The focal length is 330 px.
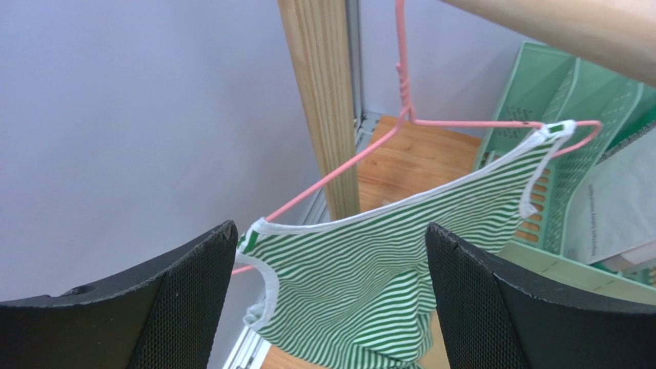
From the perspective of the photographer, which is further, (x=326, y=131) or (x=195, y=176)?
(x=195, y=176)

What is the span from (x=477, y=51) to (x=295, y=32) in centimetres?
51.5

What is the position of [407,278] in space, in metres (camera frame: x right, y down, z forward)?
(0.102, 0.123, 0.453)

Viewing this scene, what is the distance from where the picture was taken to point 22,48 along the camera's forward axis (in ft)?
0.706

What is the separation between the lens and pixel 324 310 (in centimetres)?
41.1

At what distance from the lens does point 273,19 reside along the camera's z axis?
450mm

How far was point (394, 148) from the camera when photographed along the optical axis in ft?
2.589

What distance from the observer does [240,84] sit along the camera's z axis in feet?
1.397

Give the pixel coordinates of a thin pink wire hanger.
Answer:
(462, 123)

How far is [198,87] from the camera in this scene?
1.191 ft

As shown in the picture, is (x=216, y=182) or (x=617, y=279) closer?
(x=216, y=182)

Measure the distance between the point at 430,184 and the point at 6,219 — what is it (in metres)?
0.665

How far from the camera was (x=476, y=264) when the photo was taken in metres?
0.098

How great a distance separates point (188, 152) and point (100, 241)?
126mm

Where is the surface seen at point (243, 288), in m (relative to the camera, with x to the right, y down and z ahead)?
(-0.164, 0.185, 0.608)

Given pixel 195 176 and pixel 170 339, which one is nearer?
pixel 170 339

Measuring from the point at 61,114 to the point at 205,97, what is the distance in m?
0.151

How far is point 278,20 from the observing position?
1.514ft
